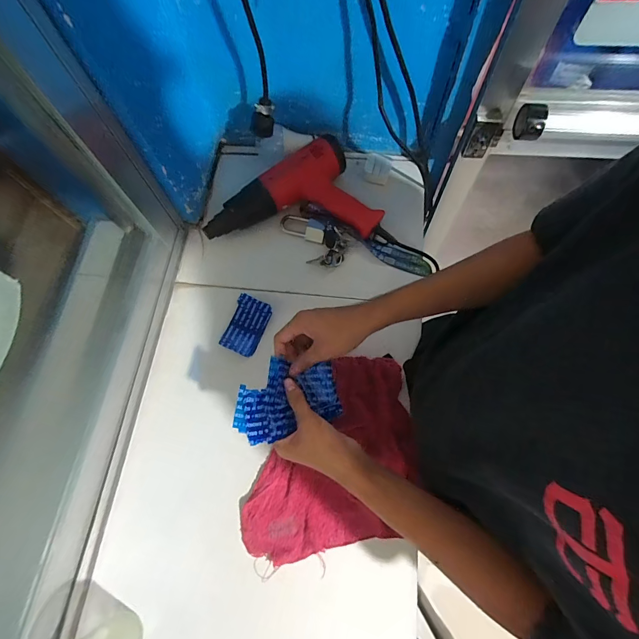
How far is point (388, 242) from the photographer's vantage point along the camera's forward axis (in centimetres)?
57.9

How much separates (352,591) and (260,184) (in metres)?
0.656

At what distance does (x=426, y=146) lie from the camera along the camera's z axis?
24.26 inches

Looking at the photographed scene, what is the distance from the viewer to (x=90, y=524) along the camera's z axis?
0.462 metres

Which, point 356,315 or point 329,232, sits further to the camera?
point 329,232

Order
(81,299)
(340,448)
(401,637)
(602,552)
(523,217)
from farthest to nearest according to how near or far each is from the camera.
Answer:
(523,217) > (81,299) > (401,637) > (340,448) > (602,552)

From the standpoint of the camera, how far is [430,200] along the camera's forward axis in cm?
69.3

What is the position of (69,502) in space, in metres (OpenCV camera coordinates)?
(-0.329, 0.242, 0.451)

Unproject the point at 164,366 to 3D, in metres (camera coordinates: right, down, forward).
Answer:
(-0.248, 0.075, 0.546)

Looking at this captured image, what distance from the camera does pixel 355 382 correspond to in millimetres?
500

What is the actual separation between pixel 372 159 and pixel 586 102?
0.309 meters

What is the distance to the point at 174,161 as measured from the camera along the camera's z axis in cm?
52.7

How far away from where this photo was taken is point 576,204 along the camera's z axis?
11.05 inches

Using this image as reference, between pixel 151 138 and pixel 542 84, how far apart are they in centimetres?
53.8

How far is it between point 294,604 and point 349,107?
797 mm

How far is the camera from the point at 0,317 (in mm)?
317

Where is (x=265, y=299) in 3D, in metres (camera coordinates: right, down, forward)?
(-0.090, -0.034, 0.571)

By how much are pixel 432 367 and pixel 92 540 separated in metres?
0.503

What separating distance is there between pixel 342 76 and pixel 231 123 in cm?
22.6

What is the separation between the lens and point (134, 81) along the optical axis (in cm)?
42.7

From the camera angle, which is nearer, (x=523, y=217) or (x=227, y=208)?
(x=227, y=208)

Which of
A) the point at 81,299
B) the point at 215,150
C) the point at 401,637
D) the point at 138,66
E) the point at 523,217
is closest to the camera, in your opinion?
the point at 138,66

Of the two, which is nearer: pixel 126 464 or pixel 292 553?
pixel 292 553
